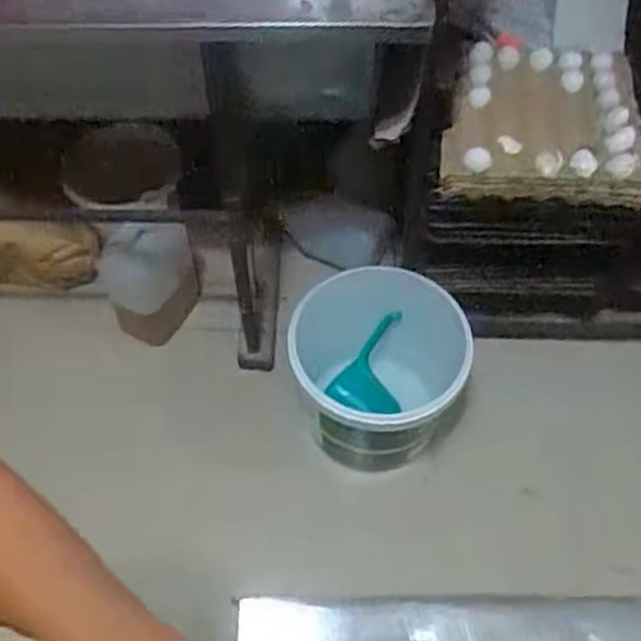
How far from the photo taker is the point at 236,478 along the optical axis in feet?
5.656

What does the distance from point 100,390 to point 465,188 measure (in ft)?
3.382

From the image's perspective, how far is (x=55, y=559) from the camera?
0.383 metres

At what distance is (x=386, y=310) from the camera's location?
152.2 centimetres

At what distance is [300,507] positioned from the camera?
1.788m

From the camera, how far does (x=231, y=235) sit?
166.3 centimetres

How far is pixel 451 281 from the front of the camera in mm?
1518

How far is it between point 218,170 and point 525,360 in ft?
2.744

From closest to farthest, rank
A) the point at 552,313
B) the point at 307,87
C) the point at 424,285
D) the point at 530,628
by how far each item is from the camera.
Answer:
the point at 530,628
the point at 307,87
the point at 424,285
the point at 552,313

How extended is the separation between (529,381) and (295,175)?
0.751 metres

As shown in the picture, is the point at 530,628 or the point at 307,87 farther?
the point at 307,87

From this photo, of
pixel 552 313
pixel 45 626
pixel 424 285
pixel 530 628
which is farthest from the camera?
pixel 552 313

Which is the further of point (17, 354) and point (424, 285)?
point (17, 354)

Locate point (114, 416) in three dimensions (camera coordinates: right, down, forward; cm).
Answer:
(-48.6, 22.7, 176.6)

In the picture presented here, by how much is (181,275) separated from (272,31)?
0.731 m

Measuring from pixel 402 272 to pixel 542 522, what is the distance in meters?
0.756

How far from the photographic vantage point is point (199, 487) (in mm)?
1742

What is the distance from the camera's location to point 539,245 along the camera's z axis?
138.2 centimetres

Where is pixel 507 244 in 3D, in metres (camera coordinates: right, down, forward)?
(0.334, -0.136, 1.379)

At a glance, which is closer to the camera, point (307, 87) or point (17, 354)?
point (307, 87)

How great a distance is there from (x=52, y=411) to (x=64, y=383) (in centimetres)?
7.1

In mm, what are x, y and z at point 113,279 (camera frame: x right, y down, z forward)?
(-457, -91, 1649)

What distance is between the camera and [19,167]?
4.829 ft
